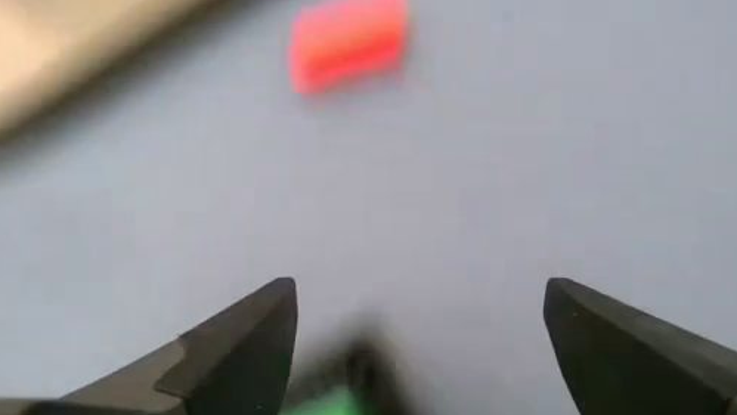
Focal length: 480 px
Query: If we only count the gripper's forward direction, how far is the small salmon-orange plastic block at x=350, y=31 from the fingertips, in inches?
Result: 7.8
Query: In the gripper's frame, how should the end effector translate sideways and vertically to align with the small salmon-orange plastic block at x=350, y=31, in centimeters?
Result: left 2.5; up 6.4
